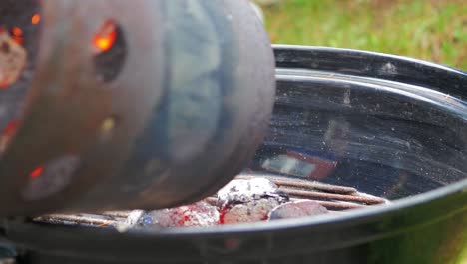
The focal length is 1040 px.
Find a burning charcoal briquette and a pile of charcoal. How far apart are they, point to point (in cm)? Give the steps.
Burning charcoal briquette: pixel (181, 216), depth ≈ 77.5 cm
Pile of charcoal: pixel (230, 208), depth ≈ 78.6 cm
Difference in the image plane ≈ 3.7 cm
Depth difference = 78.6 − 77.5 = 1.1 cm
Total distance = √(difference in the image plane² + depth difference²) = √(3.7² + 1.1²) = 3.9 cm
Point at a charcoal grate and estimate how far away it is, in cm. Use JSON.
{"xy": [285, 184], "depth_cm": 88.7}
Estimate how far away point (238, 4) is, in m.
0.683
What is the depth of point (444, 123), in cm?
83.8
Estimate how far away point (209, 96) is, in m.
0.647
